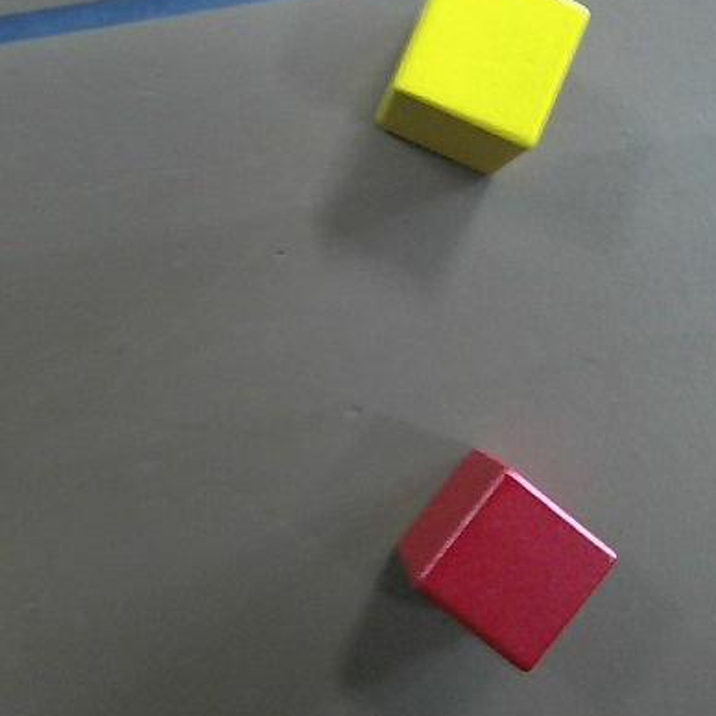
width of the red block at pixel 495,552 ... 6 cm
